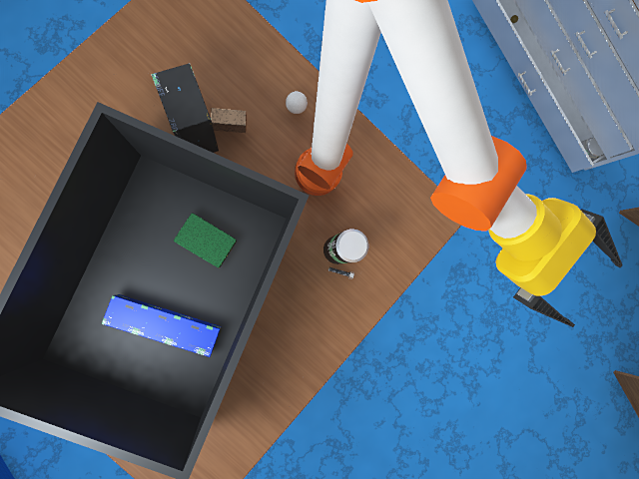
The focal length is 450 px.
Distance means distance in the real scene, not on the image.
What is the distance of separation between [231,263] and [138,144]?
0.25 metres

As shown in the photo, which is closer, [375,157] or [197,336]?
[197,336]

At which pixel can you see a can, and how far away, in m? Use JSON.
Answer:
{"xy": [345, 246], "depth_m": 0.713}

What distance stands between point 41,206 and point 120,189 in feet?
0.45

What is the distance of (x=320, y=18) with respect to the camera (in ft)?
5.92

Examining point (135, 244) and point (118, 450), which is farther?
point (135, 244)

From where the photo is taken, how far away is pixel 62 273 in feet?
2.25

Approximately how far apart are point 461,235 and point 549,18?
86.2cm

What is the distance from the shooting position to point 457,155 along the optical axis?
0.39 metres

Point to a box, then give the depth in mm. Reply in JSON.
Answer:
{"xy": [161, 324], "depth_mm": 747}

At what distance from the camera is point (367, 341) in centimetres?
173.6

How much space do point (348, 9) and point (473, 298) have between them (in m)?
1.65

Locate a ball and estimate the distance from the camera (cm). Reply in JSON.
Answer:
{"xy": [296, 102], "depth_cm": 81.6}

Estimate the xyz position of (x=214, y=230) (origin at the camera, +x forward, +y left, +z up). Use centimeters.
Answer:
(78.6, 18.2, 1.6)

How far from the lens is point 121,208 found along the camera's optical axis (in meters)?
0.79

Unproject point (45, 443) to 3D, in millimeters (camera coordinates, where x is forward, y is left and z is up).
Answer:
(1541, 930, -693)

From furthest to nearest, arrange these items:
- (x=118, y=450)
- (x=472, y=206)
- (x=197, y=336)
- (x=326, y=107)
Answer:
(x=197, y=336)
(x=118, y=450)
(x=326, y=107)
(x=472, y=206)

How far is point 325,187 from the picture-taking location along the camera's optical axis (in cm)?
75.8

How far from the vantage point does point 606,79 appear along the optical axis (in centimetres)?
161.2

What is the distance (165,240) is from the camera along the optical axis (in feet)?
2.62
